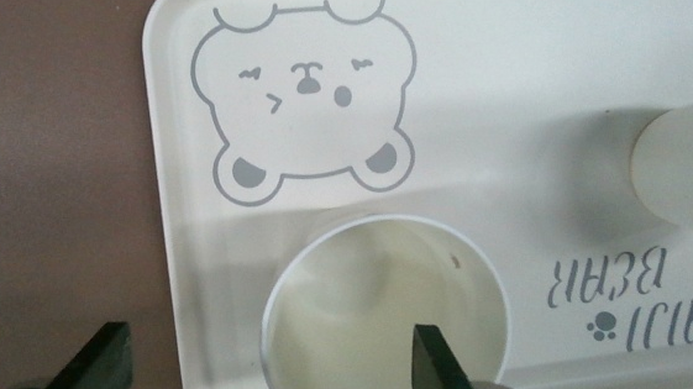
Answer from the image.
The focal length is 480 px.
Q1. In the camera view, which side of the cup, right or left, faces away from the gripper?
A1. right

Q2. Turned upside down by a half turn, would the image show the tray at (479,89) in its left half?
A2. yes

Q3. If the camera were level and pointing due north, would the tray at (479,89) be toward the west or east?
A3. east

